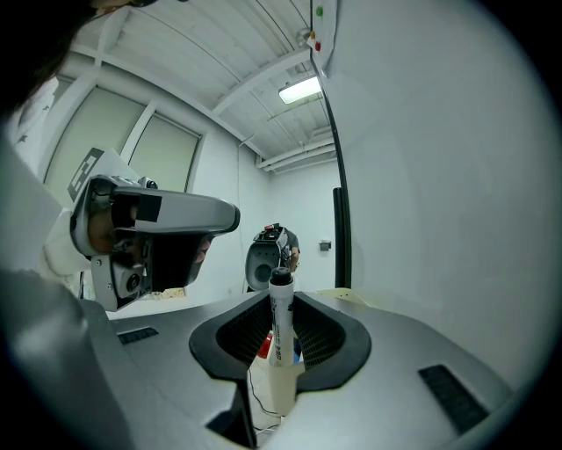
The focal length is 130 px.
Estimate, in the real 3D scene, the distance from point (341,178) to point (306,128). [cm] 233
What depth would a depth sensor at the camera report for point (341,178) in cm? 21
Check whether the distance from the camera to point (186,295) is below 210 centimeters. Yes.
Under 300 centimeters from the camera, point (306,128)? Yes.
